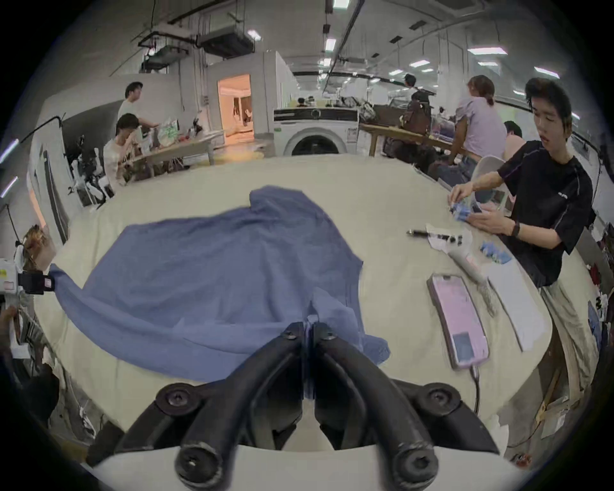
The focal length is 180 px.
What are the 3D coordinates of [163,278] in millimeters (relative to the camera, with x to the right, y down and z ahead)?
(-269, 63, 271)

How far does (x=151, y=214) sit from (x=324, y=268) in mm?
622

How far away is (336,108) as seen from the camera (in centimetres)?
98.4

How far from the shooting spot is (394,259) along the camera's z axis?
12.19 inches

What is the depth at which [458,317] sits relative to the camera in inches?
7.90

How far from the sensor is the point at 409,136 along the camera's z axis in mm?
998

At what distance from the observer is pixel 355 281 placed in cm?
26.8

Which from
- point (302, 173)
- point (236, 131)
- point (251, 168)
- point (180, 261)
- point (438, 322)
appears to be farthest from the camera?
point (236, 131)

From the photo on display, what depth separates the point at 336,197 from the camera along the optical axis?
0.50 meters

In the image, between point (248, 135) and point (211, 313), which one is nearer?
point (211, 313)

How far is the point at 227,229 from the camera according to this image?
0.37 m

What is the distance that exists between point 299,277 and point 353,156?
895 mm

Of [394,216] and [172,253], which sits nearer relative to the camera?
[172,253]

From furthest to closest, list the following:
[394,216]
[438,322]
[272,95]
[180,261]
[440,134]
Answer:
[272,95]
[440,134]
[394,216]
[180,261]
[438,322]

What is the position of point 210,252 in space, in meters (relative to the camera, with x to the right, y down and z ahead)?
(-0.188, 0.012, 0.324)

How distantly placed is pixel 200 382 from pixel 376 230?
1.321ft

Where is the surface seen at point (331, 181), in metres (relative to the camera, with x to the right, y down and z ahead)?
(0.086, -0.225, 0.604)

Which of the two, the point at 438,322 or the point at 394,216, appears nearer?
the point at 438,322

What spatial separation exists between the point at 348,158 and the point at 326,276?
82.6 centimetres

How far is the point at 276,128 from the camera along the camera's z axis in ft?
3.54

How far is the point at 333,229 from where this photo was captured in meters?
0.36

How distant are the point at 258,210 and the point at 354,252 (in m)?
0.22

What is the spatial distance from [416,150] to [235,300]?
7.342 ft
